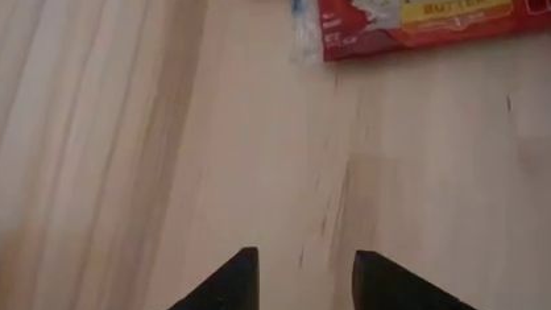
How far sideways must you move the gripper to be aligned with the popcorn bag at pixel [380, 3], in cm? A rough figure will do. Something like 6 cm to the right.
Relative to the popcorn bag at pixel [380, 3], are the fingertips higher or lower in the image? The fingertips are lower in the image.
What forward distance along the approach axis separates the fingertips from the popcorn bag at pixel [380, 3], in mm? I'd say 206 mm.
